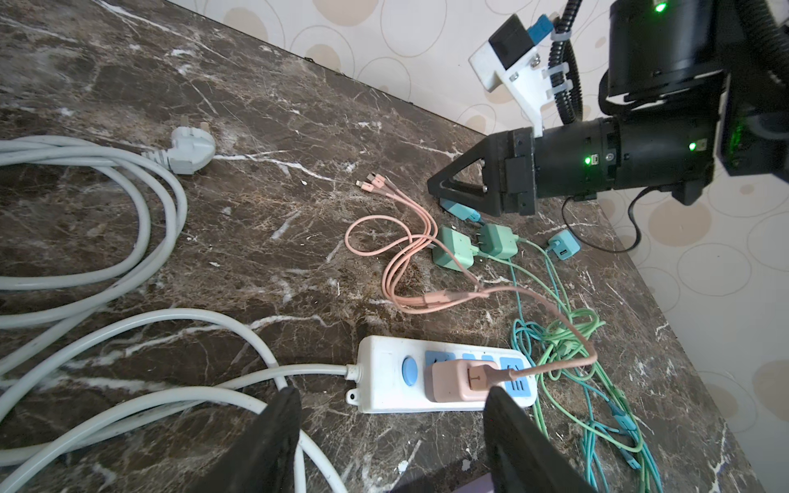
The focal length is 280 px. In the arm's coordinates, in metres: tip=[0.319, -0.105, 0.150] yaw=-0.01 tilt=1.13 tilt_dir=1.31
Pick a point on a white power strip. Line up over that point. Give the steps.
White power strip: pixel (393, 360)
Where the gripper would land: (297, 429)
Offset right in the image ≈ 0.062 m
Offset up in the image ≈ 0.044 m
Image right, in the arm's axes = (cos(yaw), sin(yaw)) = (cos(-0.01), sin(-0.01)) = (1.000, -0.010)
Image up, in the arm's axes = (-sin(yaw), cos(yaw)) = (0.010, 1.000)
Move = offset right · image right + offset up · image up = 0.062 · (1.000, -0.010) + 0.044 · (0.010, 1.000) = (0.062, 0.043) m
Goal = tip + move = (0.319, -0.105) + (0.062, 0.043) = (0.381, -0.062) m
Length of the move = √(0.062² + 0.043²) = 0.075 m
Already lined up (within 0.02 m)? 0.075 ≥ 0.02, so no
